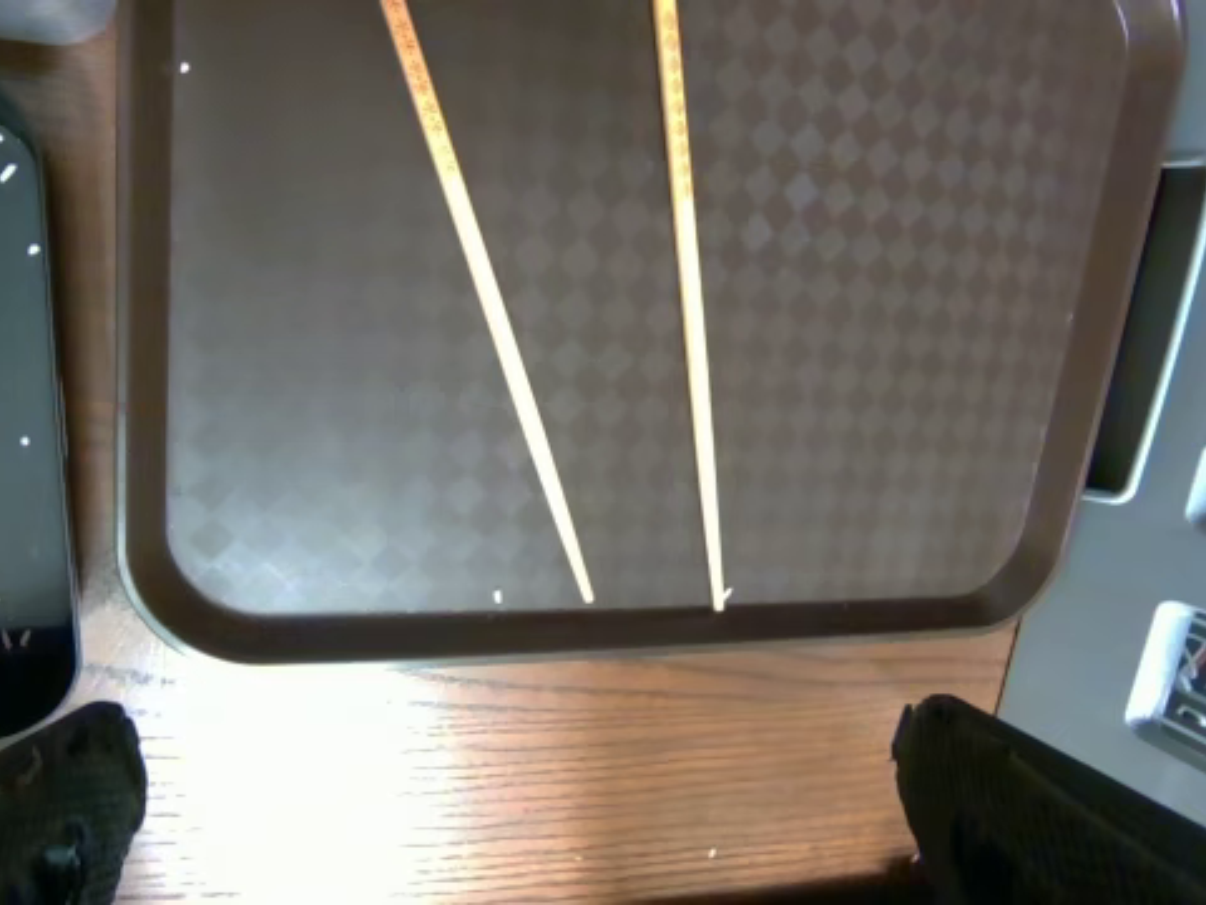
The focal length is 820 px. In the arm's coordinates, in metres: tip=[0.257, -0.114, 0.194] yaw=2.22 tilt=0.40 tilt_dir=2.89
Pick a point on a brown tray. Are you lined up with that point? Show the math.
Brown tray: at (885, 302)
Going straight down, the gripper lands at: (326, 432)
Offset right in the image: about 0.229 m
Offset up in the image: about 0.046 m
Image right, in the arm's axes = (cos(yaw), sin(yaw)) = (cos(2.22), sin(2.22)) = (-0.605, 0.797)
Image up, in the arm's axes = (-sin(yaw), cos(yaw)) = (-0.797, -0.605)
Move = offset right * image right + offset up * image up = 0.229 * (-0.605, 0.797) + 0.046 * (-0.797, -0.605) = (-0.175, 0.155) m
Target = tip + move = (0.257, -0.114) + (-0.175, 0.155) = (0.082, 0.041) m
Length of the move = sqrt((-0.175)^2 + 0.155^2) = 0.234 m
Lined up (within 0.02 m)? 0.234 >= 0.02, so no
